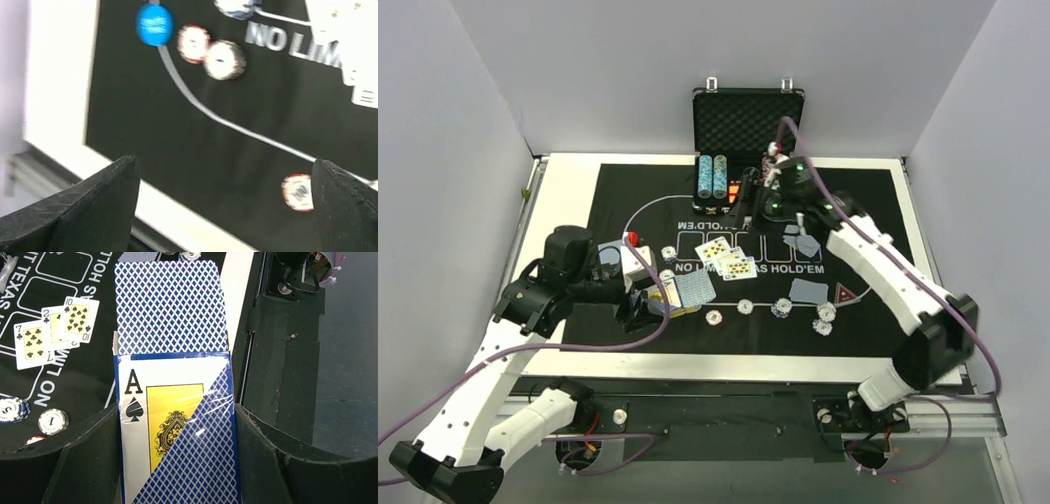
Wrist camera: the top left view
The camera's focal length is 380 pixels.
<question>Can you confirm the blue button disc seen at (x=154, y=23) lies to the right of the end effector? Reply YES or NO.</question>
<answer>NO.</answer>
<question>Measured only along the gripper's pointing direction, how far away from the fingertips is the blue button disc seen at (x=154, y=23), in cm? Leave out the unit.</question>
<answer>30.9</answer>
